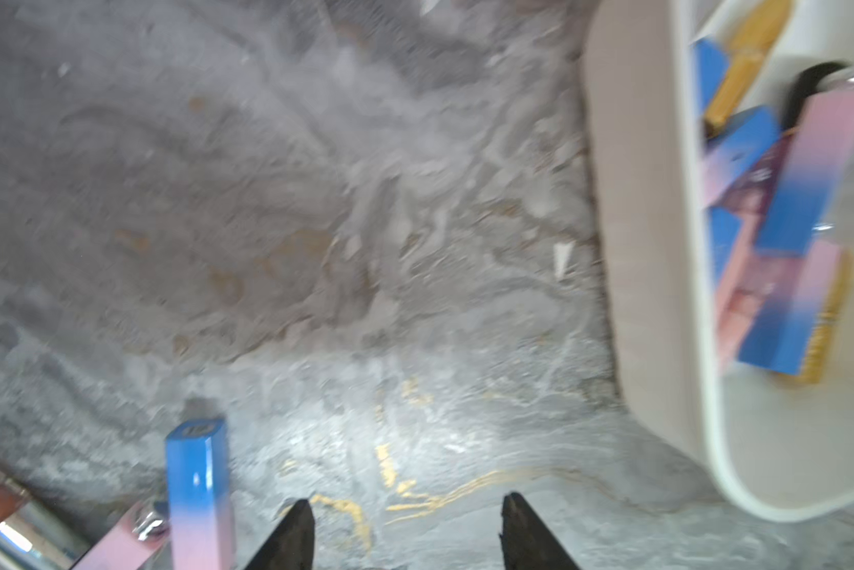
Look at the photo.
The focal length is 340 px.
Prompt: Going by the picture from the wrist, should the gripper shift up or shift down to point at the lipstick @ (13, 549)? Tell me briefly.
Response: Per the wrist feed, pointing the jaws at the lipstick @ (13, 549) needs a move down.

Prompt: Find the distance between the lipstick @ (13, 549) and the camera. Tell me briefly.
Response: The camera sees the lipstick @ (13, 549) at a depth of 5.5 inches.

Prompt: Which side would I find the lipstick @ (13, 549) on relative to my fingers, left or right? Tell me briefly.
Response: Relative to the gripper, the lipstick @ (13, 549) is on the left.

